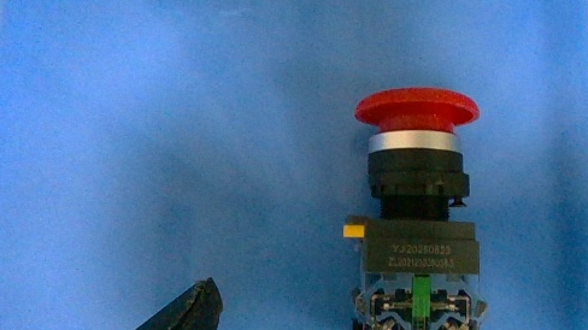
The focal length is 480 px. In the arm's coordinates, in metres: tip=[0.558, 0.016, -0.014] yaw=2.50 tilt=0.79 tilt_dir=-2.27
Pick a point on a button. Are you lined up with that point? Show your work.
Button: at (416, 236)
Going straight down, the gripper lands at: (388, 291)
Gap right in the picture ≈ 0.007 m
Gap up in the picture ≈ 0.014 m
Picture right, in the arm's axes = (cos(yaw), sin(yaw)) = (cos(2.50), sin(2.50)) = (-0.801, 0.598)
Picture up, in the arm's axes = (-sin(yaw), cos(yaw)) = (-0.598, -0.801)
Move = gap right × picture right + gap up × picture up = 0.007 × (-0.801, 0.598) + 0.014 × (-0.598, -0.801) = (-0.014, -0.007) m
Target = tip + move = (0.558, 0.016) + (-0.014, -0.007) = (0.544, 0.009) m
Length of the move = √((-0.014)² + (-0.007)²) = 0.016 m
Lined up (within 0.02 m)? 0.016 < 0.02, so yes
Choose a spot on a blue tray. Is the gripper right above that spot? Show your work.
Blue tray: at (124, 188)
Going straight down, the gripper lands at: (388, 291)
Gap right in the picture ≈ -0.085 m
Gap up in the picture ≈ 0.032 m
Picture right, in the arm's axes = (cos(yaw), sin(yaw)) = (cos(2.50), sin(2.50)) = (-0.801, 0.598)
Picture up, in the arm's axes = (-sin(yaw), cos(yaw)) = (-0.598, -0.801)
Move = gap right × picture right + gap up × picture up = -0.085 × (-0.801, 0.598) + 0.032 × (-0.598, -0.801) = (0.049, -0.076) m
Target = tip + move = (0.558, 0.016) + (0.049, -0.076) = (0.607, -0.060) m
Length of the move = √(0.049² + (-0.076)²) = 0.090 m
Lined up (within 0.02 m)? 0.090 ≥ 0.02, so no
